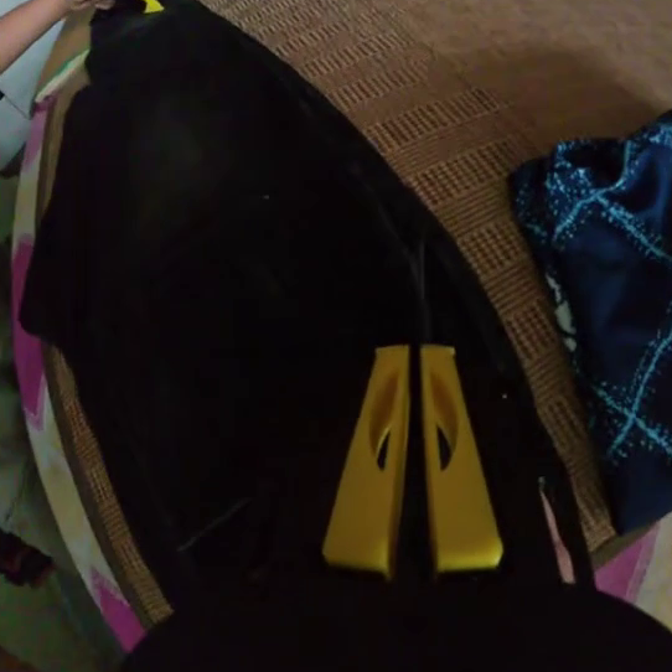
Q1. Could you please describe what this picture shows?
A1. A large piece of black fabric lies spread over a brown woven surface, with a blue patterned cloth to the right, yellow gripper fingers in front and part of a person's arm at the top left.

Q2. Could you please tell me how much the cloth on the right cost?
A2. I'm sorry, but the photo can't show what that cloth cost.

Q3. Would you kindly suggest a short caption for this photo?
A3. Gripper above dark cloth

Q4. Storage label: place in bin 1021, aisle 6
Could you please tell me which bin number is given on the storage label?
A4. The label gives bin 1021.

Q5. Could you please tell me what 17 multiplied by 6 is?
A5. 17 multiplied by 6 is 102.

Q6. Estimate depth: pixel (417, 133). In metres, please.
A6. 0.277 metres

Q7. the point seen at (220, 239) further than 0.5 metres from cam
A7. No

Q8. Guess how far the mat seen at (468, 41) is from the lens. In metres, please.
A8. 0.300 metres

